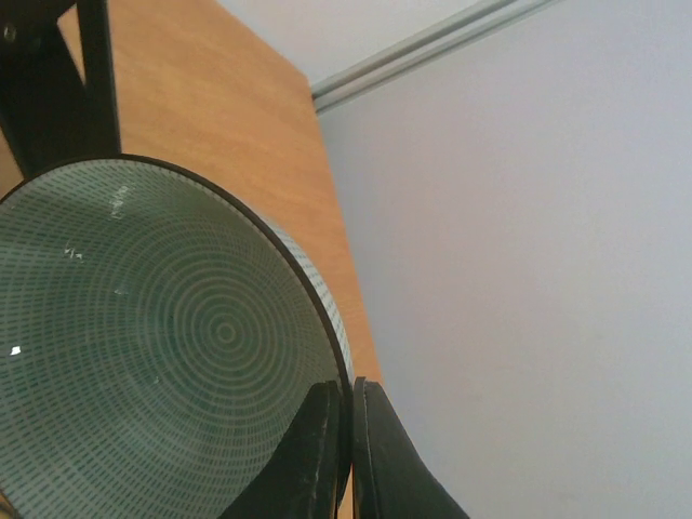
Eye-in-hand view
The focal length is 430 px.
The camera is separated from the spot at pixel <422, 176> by 53.2 cm.
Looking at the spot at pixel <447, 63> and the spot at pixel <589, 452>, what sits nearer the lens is the spot at pixel <589, 452>.
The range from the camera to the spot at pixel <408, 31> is 50.9 cm.
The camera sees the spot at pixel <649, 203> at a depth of 43.4 cm.
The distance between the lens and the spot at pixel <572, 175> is 46.4 cm.
